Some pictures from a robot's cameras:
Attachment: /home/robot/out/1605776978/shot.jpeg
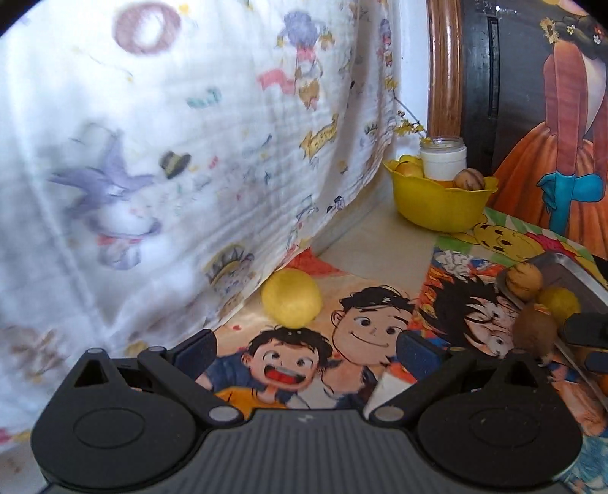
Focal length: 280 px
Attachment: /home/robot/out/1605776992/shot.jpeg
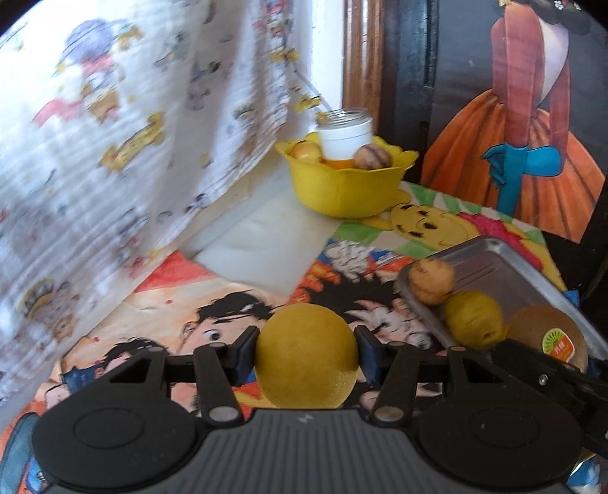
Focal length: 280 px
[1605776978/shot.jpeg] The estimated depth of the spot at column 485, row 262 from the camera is 36.5 centimeters.
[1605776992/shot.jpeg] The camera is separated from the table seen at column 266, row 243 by 38.0 centimeters.
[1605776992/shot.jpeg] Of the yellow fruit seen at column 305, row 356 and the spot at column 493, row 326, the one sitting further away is the spot at column 493, row 326.
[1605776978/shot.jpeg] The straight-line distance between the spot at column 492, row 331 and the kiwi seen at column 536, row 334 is 6.0 centimeters.
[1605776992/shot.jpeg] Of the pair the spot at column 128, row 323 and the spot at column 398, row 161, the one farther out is the spot at column 398, row 161.
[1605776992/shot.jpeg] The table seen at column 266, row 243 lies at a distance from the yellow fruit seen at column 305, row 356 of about 28.0 centimeters.
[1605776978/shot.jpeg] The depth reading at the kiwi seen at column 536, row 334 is 20.2 centimeters.
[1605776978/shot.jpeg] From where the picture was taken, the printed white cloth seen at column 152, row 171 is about 11.8 centimeters away.
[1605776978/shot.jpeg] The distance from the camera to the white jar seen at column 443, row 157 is 39.0 centimeters.
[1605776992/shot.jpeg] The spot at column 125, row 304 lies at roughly 26.4 centimeters from the camera.
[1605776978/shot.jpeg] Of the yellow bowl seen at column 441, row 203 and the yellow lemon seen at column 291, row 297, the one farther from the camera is the yellow bowl.
